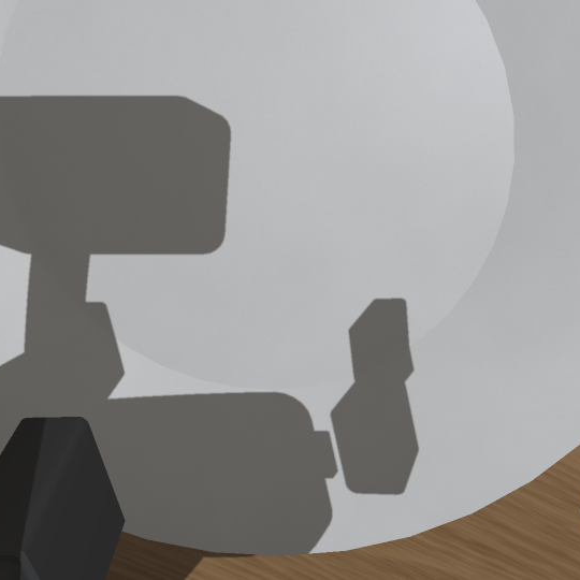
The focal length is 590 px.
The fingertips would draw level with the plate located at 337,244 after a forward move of 85 mm.
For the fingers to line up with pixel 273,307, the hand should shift 23 mm to the left.
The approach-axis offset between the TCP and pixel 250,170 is 90 mm.
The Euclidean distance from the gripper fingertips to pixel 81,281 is 117 mm.
